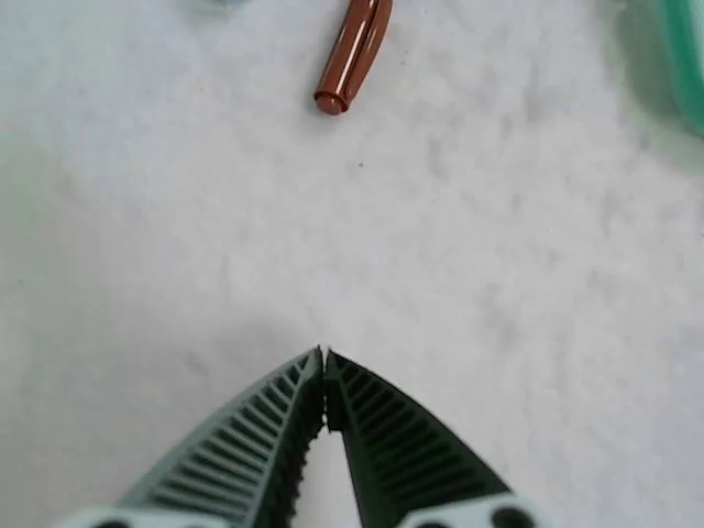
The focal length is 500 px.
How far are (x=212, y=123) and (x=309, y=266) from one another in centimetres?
5.6

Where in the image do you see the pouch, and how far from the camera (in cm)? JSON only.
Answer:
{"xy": [689, 56], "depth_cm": 14.8}

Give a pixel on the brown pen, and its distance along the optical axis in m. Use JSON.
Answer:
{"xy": [352, 56], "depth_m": 0.153}

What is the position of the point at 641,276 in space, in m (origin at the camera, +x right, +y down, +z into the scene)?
(0.084, 0.003, 0.144)

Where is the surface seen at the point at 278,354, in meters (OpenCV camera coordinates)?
(-0.021, 0.026, 0.142)

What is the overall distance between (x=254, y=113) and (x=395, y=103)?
1.75 inches

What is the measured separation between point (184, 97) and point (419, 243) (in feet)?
0.289

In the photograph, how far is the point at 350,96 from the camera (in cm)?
15.2

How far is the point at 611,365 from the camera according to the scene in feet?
0.458

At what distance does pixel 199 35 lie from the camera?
0.163 m

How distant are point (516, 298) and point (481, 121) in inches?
2.20

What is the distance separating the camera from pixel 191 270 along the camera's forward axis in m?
0.148

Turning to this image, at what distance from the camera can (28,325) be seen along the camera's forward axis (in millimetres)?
146

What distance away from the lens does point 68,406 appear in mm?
141

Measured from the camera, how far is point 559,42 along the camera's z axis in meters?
0.159

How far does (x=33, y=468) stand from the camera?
0.452ft
